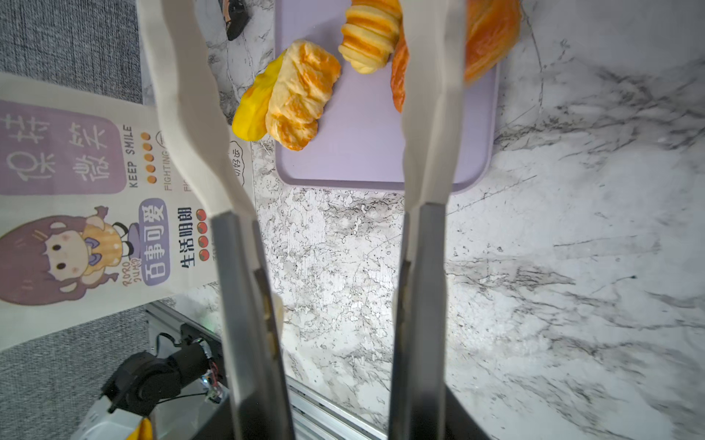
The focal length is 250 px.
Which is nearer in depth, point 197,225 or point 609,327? point 609,327
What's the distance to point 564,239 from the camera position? 20.2 centimeters
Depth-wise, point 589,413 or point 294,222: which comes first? point 589,413
